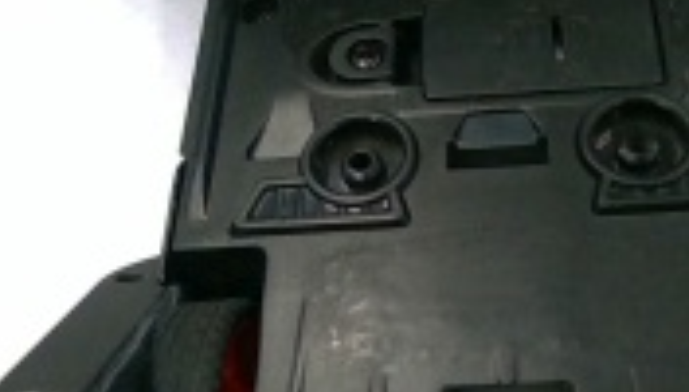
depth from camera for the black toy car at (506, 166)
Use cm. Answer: ~8.0 cm
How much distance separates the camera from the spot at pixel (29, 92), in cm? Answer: ~14.2 cm
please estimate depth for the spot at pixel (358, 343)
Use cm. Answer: ~7.2 cm
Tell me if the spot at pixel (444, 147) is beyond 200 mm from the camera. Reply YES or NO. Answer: NO
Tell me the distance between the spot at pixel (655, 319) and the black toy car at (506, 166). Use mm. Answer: ~20 mm
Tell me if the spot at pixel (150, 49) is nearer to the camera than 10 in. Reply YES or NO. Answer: YES
